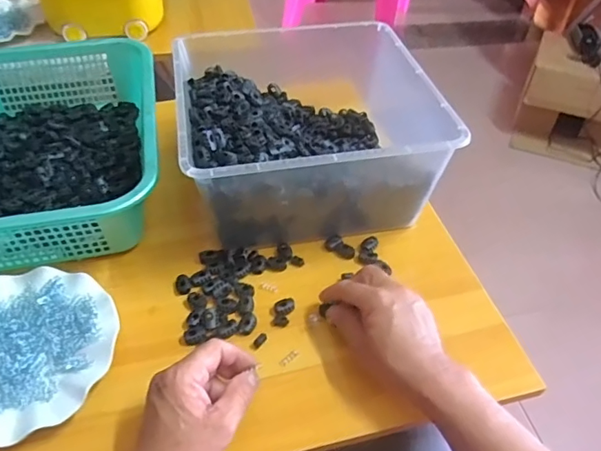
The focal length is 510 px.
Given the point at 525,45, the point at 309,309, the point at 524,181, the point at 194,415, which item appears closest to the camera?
the point at 194,415

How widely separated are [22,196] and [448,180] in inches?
53.75

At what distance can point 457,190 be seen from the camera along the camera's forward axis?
5.553 ft

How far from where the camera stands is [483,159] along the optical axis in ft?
5.321

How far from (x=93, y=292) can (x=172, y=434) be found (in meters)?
0.203

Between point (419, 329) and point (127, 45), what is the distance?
590 millimetres

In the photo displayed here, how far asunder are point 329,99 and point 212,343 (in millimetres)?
464

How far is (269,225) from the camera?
59.9 centimetres

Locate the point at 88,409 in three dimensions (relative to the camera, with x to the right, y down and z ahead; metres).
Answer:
(-0.195, 0.169, 0.465)

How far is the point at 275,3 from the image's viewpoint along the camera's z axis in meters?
2.473

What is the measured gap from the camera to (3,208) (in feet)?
2.007

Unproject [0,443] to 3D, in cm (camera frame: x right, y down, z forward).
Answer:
(-25.0, 18.1, 42.1)

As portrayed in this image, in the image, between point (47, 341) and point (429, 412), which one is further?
point (47, 341)

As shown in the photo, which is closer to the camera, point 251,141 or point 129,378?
point 129,378

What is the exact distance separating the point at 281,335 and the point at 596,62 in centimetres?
145.5

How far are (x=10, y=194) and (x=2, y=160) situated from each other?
0.071 metres

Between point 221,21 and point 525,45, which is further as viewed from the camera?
point 525,45

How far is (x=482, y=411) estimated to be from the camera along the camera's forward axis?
0.398m

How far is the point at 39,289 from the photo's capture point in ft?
1.738

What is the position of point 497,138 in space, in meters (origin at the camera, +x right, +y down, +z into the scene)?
(0.616, -0.272, 1.577)

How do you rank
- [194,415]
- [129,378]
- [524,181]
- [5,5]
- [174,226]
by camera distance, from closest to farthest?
[194,415] < [129,378] < [174,226] < [5,5] < [524,181]

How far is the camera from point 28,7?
1020 millimetres

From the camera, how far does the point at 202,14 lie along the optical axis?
1.055 metres
